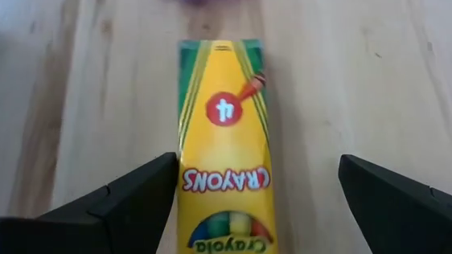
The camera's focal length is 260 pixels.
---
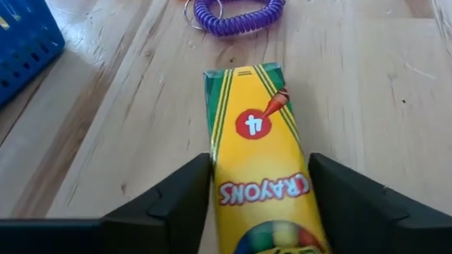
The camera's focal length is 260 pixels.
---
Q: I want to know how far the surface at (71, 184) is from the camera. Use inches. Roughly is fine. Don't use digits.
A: five inches
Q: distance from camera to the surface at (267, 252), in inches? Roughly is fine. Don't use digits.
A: three inches
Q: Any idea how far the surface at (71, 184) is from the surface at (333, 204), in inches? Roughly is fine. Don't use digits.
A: five inches
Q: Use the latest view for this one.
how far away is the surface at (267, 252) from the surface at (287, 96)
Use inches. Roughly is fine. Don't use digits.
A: two inches
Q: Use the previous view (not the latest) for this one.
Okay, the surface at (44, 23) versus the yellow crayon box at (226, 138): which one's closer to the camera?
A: the yellow crayon box at (226, 138)
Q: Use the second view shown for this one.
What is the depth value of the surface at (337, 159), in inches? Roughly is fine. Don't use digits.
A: five inches
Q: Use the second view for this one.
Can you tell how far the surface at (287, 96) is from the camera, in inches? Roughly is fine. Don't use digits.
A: four inches
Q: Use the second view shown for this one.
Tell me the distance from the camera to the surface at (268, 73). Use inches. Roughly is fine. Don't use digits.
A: five inches
